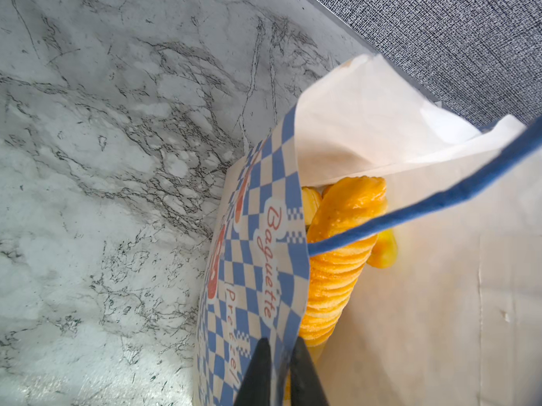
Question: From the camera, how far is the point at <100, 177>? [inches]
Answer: Approximately 11 inches.

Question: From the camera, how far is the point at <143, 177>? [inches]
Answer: Approximately 12 inches.

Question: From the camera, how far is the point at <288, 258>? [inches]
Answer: Approximately 3 inches.

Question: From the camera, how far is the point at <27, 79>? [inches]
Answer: Approximately 11 inches.

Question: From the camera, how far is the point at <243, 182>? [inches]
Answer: Approximately 5 inches.

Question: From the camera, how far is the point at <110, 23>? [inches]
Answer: Approximately 12 inches.

